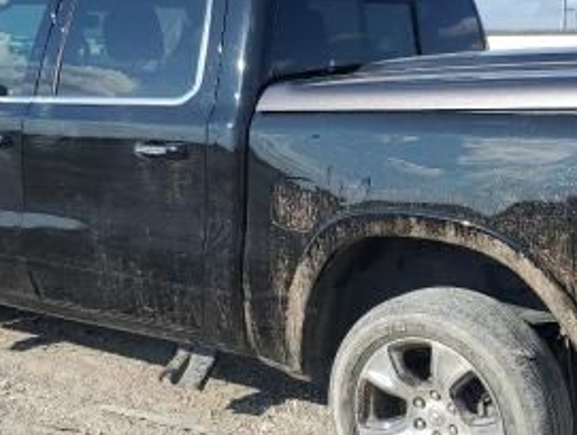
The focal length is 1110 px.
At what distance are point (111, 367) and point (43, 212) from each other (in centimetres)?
101

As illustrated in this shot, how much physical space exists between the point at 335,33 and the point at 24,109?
1.41 meters

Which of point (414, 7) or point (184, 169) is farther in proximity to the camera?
point (414, 7)

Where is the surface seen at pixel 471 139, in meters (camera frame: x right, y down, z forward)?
(0.57, -0.24, 3.41)

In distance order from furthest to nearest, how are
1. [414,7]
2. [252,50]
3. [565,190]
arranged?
[414,7], [252,50], [565,190]

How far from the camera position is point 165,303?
14.5 ft

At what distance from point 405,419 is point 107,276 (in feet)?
4.84

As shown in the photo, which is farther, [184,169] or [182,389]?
[182,389]

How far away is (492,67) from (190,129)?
1.15 m

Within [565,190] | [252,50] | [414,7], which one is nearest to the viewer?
[565,190]

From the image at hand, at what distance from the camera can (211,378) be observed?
17.3ft

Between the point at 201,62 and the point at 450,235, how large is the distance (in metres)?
1.29

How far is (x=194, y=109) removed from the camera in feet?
13.7

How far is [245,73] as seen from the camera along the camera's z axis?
161 inches

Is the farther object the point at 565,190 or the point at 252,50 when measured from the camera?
the point at 252,50

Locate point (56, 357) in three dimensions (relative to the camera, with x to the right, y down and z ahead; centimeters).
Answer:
(-116, 70, 560)

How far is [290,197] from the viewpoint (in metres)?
3.88

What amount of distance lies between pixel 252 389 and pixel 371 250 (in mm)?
1432

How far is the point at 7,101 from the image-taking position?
4.94 m

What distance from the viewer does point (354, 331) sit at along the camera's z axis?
3.80 metres

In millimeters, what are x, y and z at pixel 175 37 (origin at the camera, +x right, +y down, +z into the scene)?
(-438, -701, 4348)

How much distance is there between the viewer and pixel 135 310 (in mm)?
4549

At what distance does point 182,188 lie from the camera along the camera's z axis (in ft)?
13.8
